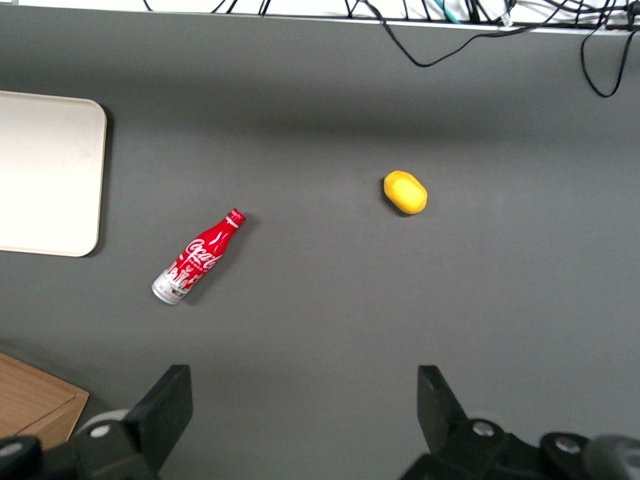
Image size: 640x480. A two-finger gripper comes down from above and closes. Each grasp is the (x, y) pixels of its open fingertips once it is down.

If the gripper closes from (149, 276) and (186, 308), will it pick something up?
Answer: No

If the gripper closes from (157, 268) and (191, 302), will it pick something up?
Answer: No

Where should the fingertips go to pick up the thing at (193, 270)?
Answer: [[188, 240], [219, 269]]

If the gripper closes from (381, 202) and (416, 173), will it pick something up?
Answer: Yes

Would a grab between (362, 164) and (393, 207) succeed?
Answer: No

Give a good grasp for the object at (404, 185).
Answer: [[388, 207], [418, 177]]

